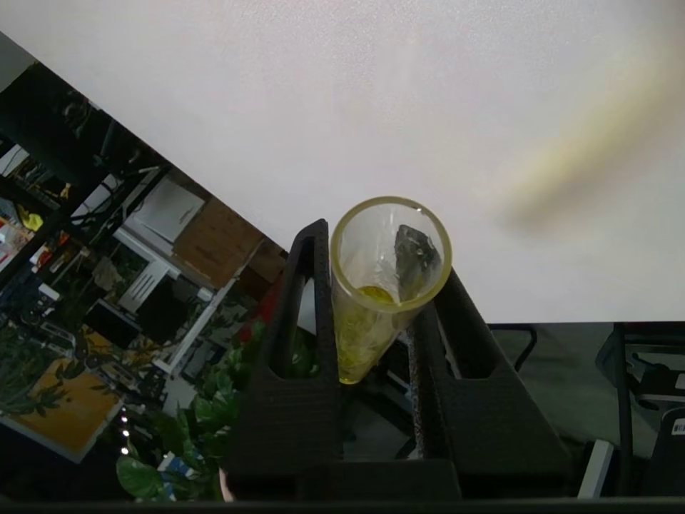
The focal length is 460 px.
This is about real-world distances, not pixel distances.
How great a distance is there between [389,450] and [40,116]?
6.581ft

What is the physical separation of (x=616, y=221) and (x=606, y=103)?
0.062 m

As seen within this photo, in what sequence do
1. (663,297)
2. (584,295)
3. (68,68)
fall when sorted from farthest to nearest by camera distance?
(68,68), (584,295), (663,297)

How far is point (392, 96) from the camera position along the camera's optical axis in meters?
0.212

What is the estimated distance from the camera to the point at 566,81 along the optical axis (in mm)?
162

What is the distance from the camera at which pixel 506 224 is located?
245mm

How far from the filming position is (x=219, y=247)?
234.8 centimetres

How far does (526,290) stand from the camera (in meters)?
0.287

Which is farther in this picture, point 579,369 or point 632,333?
point 579,369

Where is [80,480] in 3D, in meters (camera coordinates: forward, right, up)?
(3.551, -2.071, -1.764)

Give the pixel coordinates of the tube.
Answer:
(367, 335)

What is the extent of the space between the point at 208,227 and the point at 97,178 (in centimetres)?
109.0

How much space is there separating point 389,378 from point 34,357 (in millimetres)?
2551

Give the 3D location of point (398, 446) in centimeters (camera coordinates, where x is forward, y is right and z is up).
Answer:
(222.5, 26.7, -91.1)

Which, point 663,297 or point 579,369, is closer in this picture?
point 663,297

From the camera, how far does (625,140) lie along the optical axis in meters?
0.169

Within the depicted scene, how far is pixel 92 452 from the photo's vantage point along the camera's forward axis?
3628mm

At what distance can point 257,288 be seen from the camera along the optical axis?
149.86 inches
